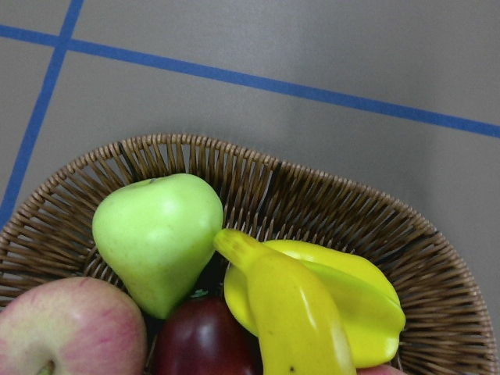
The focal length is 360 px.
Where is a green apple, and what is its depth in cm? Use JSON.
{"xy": [155, 226], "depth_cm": 19.1}
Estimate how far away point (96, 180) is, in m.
0.240
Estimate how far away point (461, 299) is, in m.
0.222
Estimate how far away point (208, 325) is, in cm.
19.8
